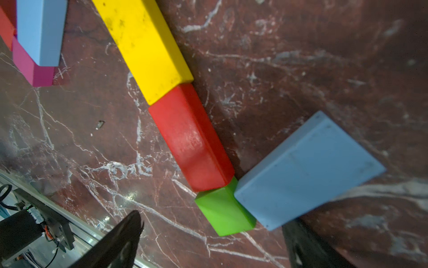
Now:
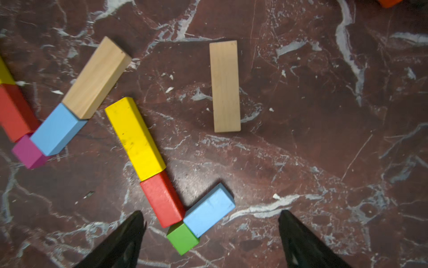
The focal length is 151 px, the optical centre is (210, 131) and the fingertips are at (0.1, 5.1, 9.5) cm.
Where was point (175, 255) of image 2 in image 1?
[212, 230]
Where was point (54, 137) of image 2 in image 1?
[34, 32]
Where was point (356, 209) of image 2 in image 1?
out of view
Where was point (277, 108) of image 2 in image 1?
out of view
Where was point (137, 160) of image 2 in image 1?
[136, 61]
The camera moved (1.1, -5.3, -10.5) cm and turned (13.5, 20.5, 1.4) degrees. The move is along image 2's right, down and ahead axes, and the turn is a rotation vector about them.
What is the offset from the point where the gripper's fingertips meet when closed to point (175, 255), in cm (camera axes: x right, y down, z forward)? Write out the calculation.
Match in image 1: (212, 230)
Lens distortion: small
Corrected for the turn = (212, 230) rotated by (-13.5, -20.5, -1.4) degrees = (153, 302)
Disparity in y = 302 - 255 = 47 px
Pixels from centre = 302 - 131 = 171 px
Depth = (focal length * move down - pixels from centre * move ahead) / disparity = (151 * (-5.3) - 171 * (-10.5)) / 47 = (-800.3 - (-1795.5)) / 47 = 995.2 / 47 = 21.2 cm
Right of the camera ~ -4.9 cm
Down from the camera ~ 16.3 cm
From the fingertips = (right, down, depth) - fingertips = (-4.9, 16.3, 21.2) - (0.1, 5.1, 9.5) = (-5.0, 11.2, 11.7) cm
Would closing now pinch that exact spot? no
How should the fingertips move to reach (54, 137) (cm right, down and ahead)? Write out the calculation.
Match in image 1: (34, 32)
Lens distortion: small
Corrected for the turn = (34, 32) rotated by (-13.5, -20.5, -1.4) degrees = (-134, 32)
Disparity in x = -134 - 54 = -188 px
Pixels from centre = -134 - 210 = -344 px
Depth = (focal length * move right - pixels from centre * move ahead) / disparity = (151 * 1.1 - (-344) * (-10.5)) / (-188) = (166.1 - 3612) / (-188) = -3445.9 / (-188) = 18.3 cm
Right of the camera = (x - centre x) * depth / focal length = (54 - 210) * 18.3 / 151 = -18.9 cm
Down from the camera = (y - centre y) * depth / focal length = (137 - 131) * 18.3 / 151 = 0.7 cm
From the fingertips = (right, down, depth) - fingertips = (-18.9, 0.7, 18.3) - (0.1, 5.1, 9.5) = (-19.0, -4.4, 8.8) cm
Would closing now pinch that exact spot? no
